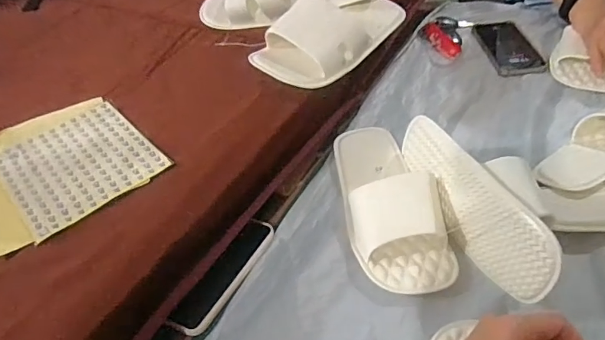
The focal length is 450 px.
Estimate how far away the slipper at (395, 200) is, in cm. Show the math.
Edges: (370, 127), (415, 294)
Actual size across the line of sight ≈ 21.4 cm
Size in the image = √((415 - 370)² + (294 - 127)²) = 173 px
Depth = focal length · actual size / size in the image = 450 · 21.4 / 173 = 55.7 cm
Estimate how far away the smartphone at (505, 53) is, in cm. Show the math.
Edges: (473, 27), (545, 69)
Actual size across the line of sight ≈ 14.5 cm
Size in the image = √((545 - 473)² + (69 - 27)²) = 83 px
Depth = focal length · actual size / size in the image = 450 · 14.5 / 83 = 78.6 cm
